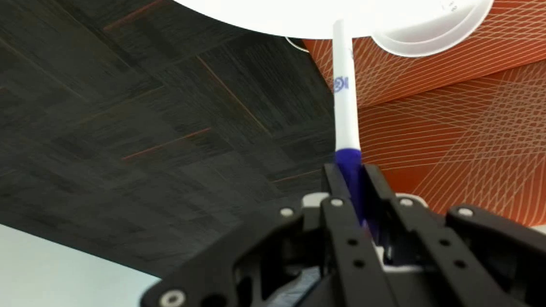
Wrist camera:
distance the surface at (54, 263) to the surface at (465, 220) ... 12.1 feet
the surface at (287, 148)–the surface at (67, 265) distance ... 8.1 feet
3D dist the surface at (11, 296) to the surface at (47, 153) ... 5.1 feet
